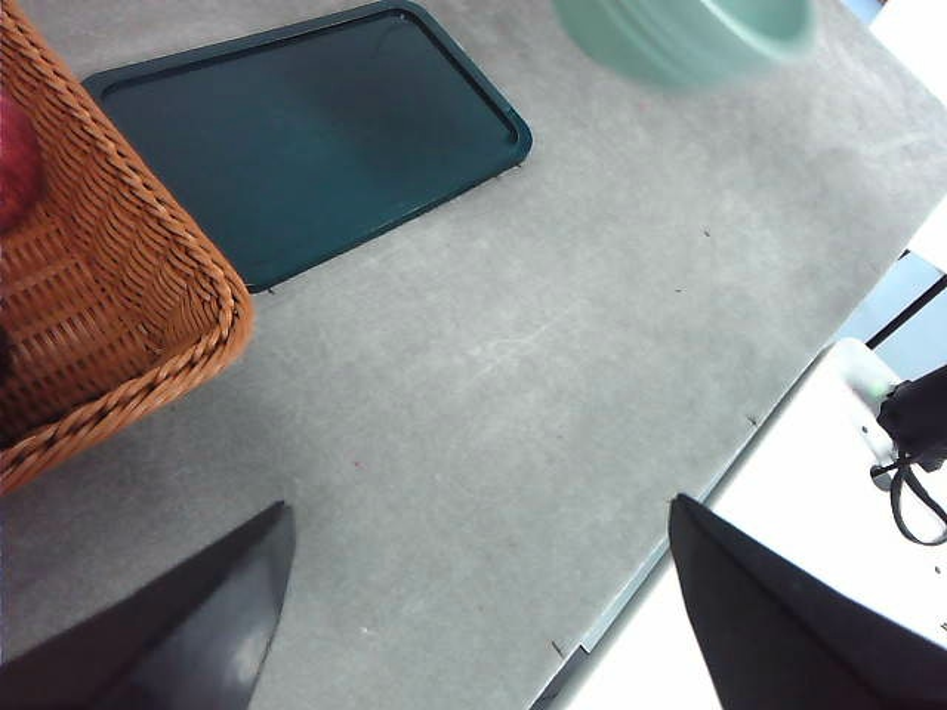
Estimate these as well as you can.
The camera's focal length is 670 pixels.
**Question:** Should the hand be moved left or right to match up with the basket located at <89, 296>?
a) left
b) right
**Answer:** a

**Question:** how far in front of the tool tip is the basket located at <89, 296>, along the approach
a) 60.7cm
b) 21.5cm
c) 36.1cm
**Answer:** b

